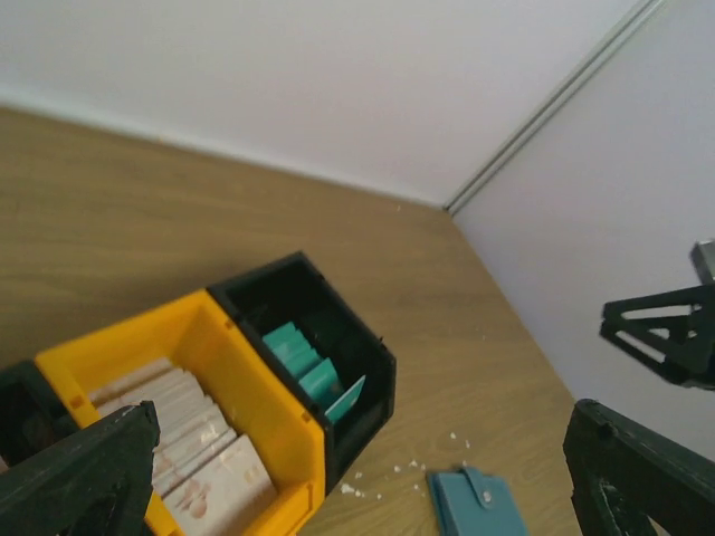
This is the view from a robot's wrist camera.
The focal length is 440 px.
### Find out if pixel (608, 212) is farther than 100 centimeters from the camera
(Y/N)
N.

### I'm trying to figure out how much farther back pixel (568, 351) is than pixel (154, 75). Any idea? Report lengths in cm.
~30.7 centimeters.

### What is the distance between pixel (266, 154) and pixel (608, 212), measured point to point? Report lengths in cm.
~59.2 centimeters.

### Is pixel (487, 276) at a shallower depth than pixel (221, 408)? (Y/N)
N.

### How much more depth does pixel (266, 154) have than pixel (450, 403)? Report lengths in cm.
~10.8 centimeters.

### How far do you reckon pixel (154, 75) is from pixel (221, 408)? Report lengths in cm.
~38.3 centimeters.

### How far do you reckon pixel (568, 351) is from pixel (450, 403)? Report lengths in cm.
~37.8 centimeters.

